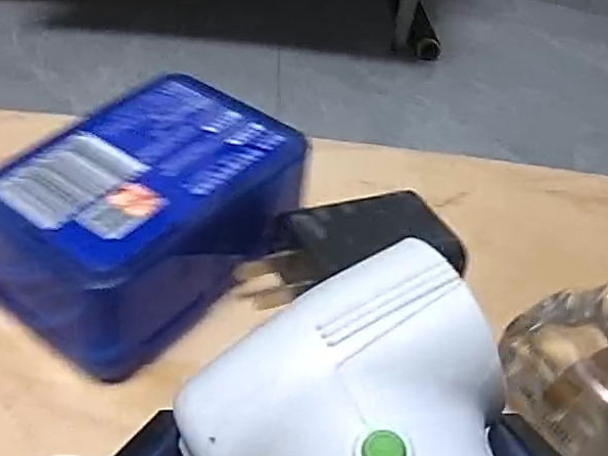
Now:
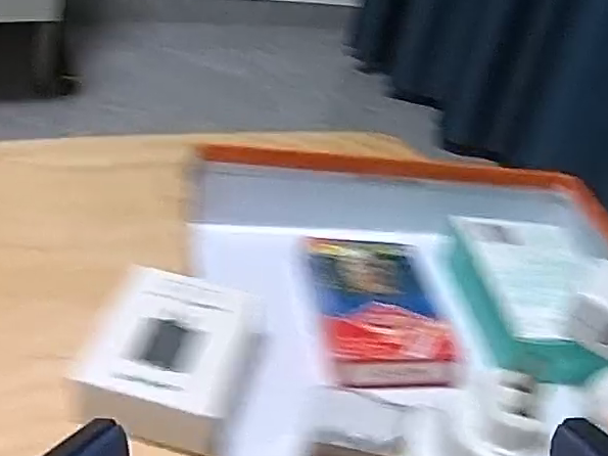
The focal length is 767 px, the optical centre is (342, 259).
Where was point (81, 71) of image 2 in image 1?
[440, 37]
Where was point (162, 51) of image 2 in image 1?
[524, 28]
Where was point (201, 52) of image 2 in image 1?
[565, 37]
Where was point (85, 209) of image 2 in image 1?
out of view
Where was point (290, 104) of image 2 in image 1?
out of view
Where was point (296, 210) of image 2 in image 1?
out of view
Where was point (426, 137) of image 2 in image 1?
out of view
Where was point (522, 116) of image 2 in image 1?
out of view
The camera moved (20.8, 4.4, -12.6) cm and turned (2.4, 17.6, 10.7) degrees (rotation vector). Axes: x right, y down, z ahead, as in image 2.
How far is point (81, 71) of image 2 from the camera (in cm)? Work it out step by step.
Match in image 1: (440, 37)
Lens distortion: too large to triangulate
Depth by eye: about 138.5 cm
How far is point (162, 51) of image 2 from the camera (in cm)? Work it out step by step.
Match in image 1: (524, 28)
Lens distortion: too large to triangulate
Depth by eye: about 153.4 cm
